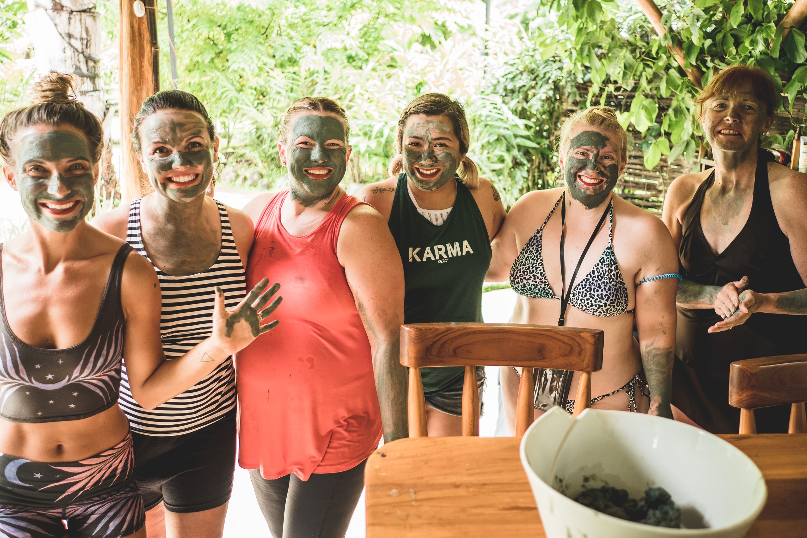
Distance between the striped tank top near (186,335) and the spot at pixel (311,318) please 0.25 m.
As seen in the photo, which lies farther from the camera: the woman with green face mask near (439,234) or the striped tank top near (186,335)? The woman with green face mask.
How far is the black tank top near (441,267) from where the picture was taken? 1.95 m.
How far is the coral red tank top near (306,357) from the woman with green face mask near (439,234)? 0.47 m.
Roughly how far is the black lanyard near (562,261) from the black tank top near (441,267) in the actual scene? 0.28 m.
